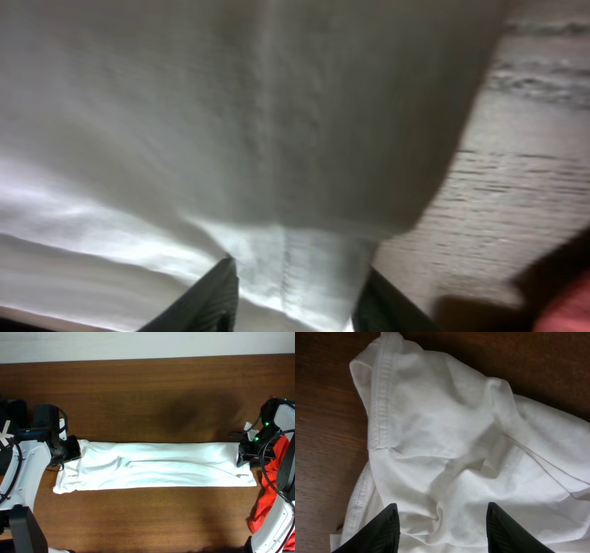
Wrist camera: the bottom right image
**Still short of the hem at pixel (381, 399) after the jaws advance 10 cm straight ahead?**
no

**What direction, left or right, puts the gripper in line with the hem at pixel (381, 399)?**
left

